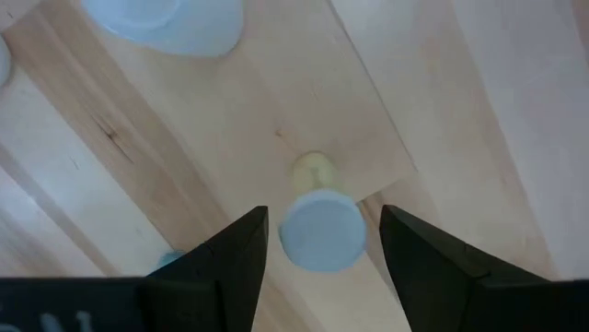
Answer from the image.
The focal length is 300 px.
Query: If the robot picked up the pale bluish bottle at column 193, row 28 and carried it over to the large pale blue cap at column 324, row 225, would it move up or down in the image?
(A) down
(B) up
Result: A
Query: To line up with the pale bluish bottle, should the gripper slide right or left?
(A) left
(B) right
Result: A
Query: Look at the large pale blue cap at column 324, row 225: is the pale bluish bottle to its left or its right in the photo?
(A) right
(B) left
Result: B
